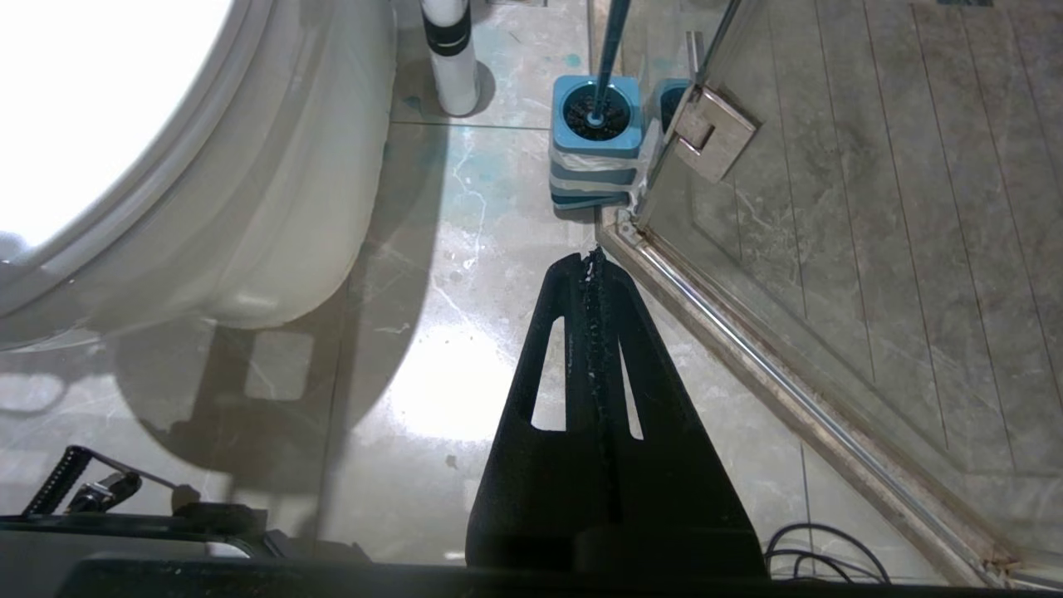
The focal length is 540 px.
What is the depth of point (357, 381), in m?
0.665
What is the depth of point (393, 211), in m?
0.735
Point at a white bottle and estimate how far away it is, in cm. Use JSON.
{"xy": [448, 57], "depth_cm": 66.8}
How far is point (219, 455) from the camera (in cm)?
63.9
